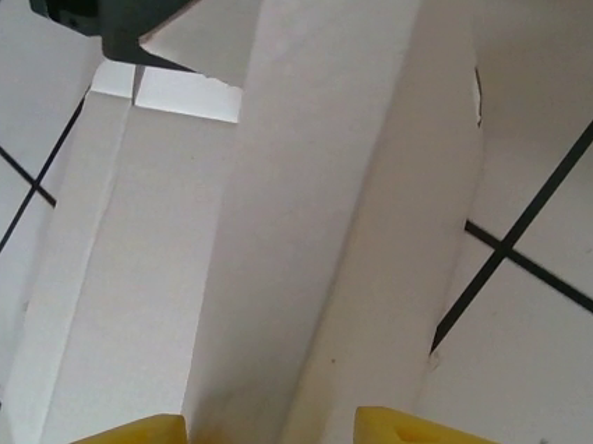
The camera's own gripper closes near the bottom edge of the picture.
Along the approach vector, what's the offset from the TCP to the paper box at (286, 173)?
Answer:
Something like 1.1 cm.
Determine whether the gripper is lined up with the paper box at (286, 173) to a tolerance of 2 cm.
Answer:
No
